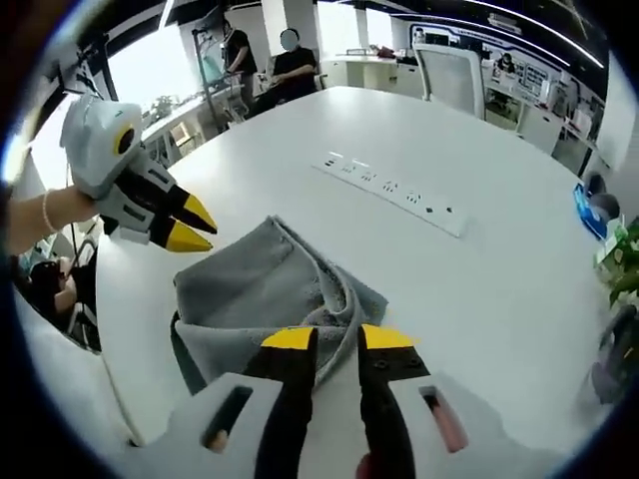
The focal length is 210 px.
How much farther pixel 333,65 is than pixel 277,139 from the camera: 1.909 metres.
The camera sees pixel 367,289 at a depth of 0.204 metres.
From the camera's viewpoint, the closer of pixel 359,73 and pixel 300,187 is pixel 300,187.
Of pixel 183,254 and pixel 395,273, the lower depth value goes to pixel 395,273.
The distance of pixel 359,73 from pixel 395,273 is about 3.318 metres.
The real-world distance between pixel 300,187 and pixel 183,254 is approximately 0.225 metres.
